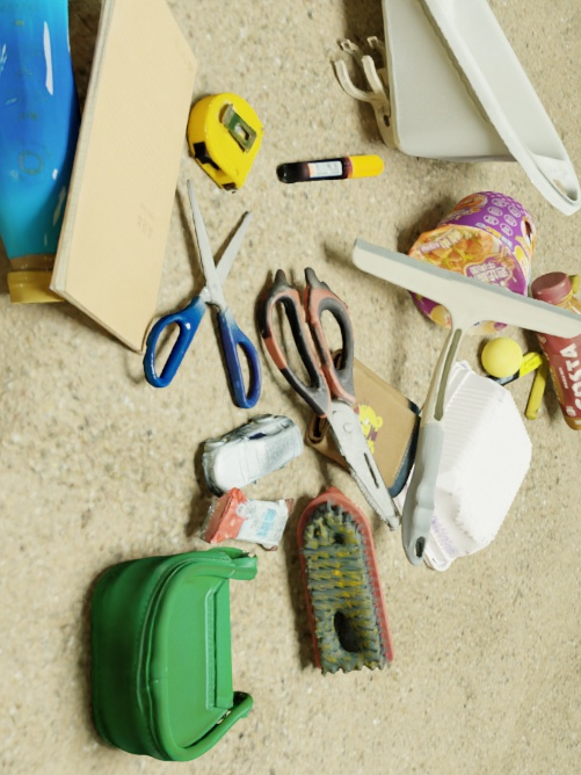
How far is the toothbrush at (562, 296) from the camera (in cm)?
118.0
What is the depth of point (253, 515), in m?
0.756
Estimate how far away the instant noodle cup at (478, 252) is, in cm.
96.5
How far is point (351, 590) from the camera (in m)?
0.811
